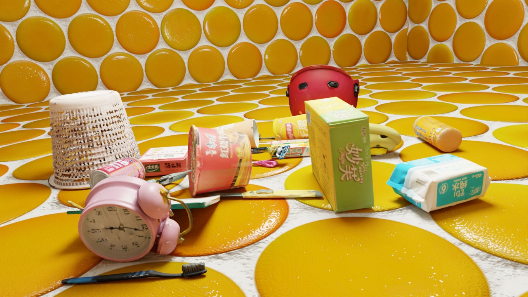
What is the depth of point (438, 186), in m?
0.597
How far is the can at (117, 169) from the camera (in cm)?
76.9
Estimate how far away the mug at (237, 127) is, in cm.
102.2
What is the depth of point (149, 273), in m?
0.477
